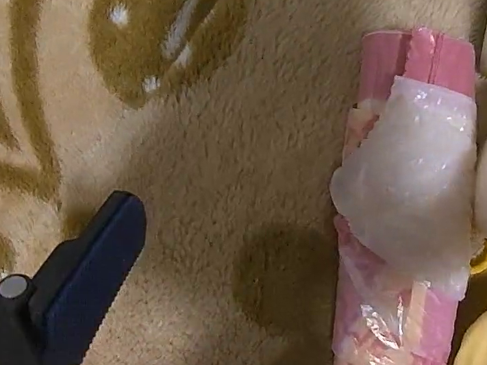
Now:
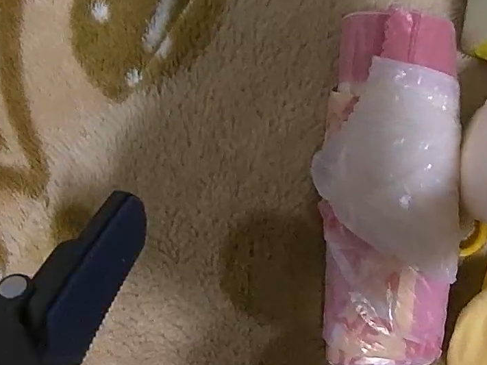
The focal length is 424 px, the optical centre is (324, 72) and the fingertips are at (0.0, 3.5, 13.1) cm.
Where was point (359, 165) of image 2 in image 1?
[377, 183]
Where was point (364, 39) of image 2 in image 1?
[387, 58]
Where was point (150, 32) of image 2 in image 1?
[169, 39]
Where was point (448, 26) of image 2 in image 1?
[469, 48]
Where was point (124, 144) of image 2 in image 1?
[140, 151]
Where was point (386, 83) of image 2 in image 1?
[407, 103]
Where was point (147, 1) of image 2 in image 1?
[167, 8]
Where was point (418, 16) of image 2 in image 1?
[441, 37]
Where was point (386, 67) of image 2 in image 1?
[408, 87]
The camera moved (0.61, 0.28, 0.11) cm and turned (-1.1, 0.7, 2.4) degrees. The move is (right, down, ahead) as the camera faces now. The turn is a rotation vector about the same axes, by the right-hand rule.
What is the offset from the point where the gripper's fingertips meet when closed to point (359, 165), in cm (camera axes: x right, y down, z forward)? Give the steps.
Same point in image 1: (377, 183)
Lens distortion: too large to triangulate
Estimated depth ~ 13.0 cm
Right of the camera = (x - centre x) * depth / focal length = (359 - 324) * 13.0 / 424 = 1.1 cm
Down from the camera = (y - centre y) * depth / focal length = (165 - 72) * 13.0 / 424 = 2.9 cm
Offset = (right, down, depth) - fingertips = (1.1, 2.9, 13.0) - (0.0, 3.5, 13.1) = (1.1, -0.6, -0.1) cm
If I closed now, would that point be between the fingertips? yes
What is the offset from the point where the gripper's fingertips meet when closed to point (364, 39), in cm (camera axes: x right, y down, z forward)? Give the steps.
Same point in image 1: (387, 58)
Lens distortion: small
Without the rotation = (387, 58) rotated by (1.1, -0.7, -2.4) degrees = (381, 47)
Parallax in x = 381 - 364 = 17 px
Pixels from centre = 381 - 324 = 57 px
Depth = (focal length * move right - pixels from centre * move ahead) / parallax = (424 * 0.61 - 57 * 0.11) / 17 = (258.64 - 6.27) / 17 = 252.37 / 17 = 14.8 cm
Right of the camera = (x - centre x) * depth / focal length = (364 - 324) * 14.8 / 424 = 1.4 cm
Down from the camera = (y - centre y) * depth / focal length = (39 - 72) * 14.8 / 424 = -1.2 cm
Offset = (right, down, depth) - fingertips = (1.4, -1.2, 14.8) - (0.0, 3.5, 13.1) = (1.4, -4.7, 1.7) cm
If I closed now, would that point be between the fingertips? no
